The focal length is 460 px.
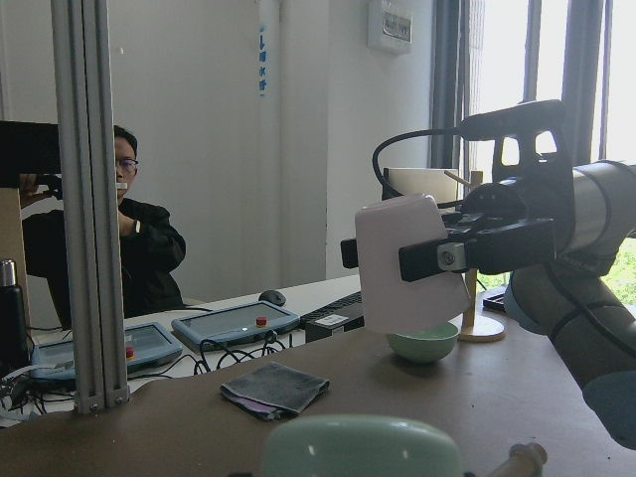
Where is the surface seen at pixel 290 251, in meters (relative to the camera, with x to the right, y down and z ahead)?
(-0.160, 0.061, 2.653)

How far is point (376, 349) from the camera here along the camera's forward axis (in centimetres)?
88.3

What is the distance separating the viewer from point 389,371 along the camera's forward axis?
2.582 feet

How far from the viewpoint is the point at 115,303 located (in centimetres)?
63.9

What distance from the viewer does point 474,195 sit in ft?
1.19

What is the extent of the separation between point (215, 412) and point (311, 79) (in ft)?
6.79

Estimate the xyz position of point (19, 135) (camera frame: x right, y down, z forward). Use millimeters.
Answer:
(-692, -244, 1065)

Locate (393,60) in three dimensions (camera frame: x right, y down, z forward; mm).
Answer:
(428, -1040, 2653)

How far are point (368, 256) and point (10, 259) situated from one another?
3.297ft

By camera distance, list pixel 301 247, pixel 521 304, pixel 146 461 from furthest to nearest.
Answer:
pixel 301 247
pixel 146 461
pixel 521 304

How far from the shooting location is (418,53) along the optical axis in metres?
2.80

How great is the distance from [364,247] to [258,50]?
2515mm

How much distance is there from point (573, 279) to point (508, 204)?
11.2cm

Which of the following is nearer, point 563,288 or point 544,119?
point 544,119

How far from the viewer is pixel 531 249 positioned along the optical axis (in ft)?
0.93

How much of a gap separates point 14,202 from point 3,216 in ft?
0.13

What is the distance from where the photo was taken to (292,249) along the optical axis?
8.661 feet

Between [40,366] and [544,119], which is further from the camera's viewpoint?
[40,366]

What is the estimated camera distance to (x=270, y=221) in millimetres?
2654

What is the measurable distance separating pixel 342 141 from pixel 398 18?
2.597 feet

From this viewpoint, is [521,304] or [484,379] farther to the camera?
[484,379]

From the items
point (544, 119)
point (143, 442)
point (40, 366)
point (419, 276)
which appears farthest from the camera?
point (40, 366)

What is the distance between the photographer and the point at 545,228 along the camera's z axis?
0.28m
